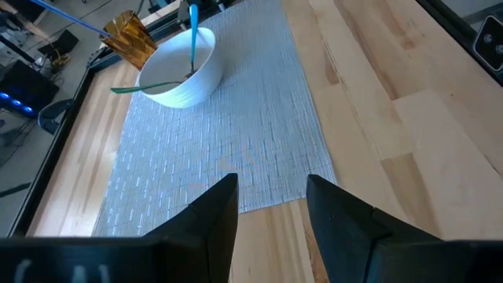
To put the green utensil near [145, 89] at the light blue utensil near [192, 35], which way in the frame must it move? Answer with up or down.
up
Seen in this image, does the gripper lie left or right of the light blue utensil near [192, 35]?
right
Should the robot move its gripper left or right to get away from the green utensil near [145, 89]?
right
